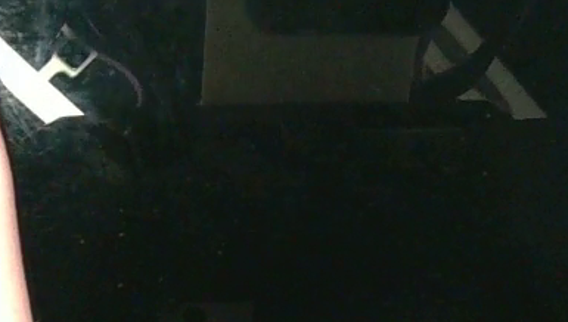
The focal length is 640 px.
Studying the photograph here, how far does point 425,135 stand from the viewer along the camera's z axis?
76 mm

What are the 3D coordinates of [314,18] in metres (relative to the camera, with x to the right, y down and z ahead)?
(0.004, -0.016, 0.071)

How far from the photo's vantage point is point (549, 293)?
0.274ft

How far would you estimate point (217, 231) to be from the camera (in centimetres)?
7.9

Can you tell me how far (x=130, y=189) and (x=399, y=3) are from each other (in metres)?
0.04

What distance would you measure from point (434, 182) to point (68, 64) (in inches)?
1.77

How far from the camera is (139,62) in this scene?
0.235 feet

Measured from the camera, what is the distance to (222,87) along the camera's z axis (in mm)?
73

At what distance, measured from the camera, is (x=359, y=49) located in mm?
73

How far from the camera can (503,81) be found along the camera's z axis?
74 millimetres

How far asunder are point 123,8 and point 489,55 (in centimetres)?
4.1

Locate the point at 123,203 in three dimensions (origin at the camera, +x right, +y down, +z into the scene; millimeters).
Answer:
(-19, 5, 76)

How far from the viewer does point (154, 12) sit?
2.76 inches

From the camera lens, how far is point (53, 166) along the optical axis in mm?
74

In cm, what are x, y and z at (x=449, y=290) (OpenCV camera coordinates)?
(2.2, 1.7, 8.3)
